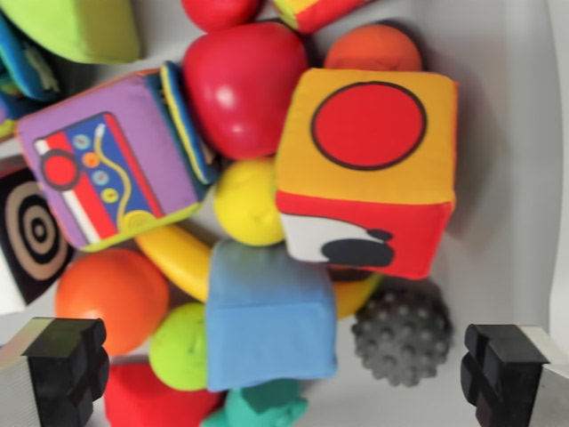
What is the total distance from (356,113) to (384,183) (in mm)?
40

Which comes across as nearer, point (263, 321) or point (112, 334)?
point (263, 321)

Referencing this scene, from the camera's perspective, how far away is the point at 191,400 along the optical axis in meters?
0.342

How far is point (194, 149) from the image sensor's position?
0.800 feet

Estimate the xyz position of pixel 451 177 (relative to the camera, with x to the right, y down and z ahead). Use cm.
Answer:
(6.7, -1.6, 18.9)

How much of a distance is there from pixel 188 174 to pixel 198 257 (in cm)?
8.5

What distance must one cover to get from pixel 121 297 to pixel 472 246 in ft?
0.717

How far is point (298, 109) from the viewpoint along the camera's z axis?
217 millimetres

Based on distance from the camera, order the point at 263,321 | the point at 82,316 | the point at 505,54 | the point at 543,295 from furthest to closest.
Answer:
the point at 82,316, the point at 263,321, the point at 543,295, the point at 505,54

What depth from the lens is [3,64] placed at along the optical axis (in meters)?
0.245

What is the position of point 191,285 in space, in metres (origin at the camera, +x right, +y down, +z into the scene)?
(-0.070, 0.049, 0.314)

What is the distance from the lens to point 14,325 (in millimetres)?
357

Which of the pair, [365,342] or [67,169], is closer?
[67,169]

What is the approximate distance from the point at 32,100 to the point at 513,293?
0.945 ft

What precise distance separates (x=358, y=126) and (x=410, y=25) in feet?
0.383

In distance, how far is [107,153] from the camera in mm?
240

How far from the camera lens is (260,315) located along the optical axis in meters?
0.259

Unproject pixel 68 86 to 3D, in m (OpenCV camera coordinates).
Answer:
(-0.148, -0.085, 0.299)

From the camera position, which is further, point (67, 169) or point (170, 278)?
point (170, 278)

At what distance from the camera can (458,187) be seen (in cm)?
26.3

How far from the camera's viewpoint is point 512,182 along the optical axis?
0.216 metres

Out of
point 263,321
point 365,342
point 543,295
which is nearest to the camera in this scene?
point 543,295

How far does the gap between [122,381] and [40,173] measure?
0.576 ft
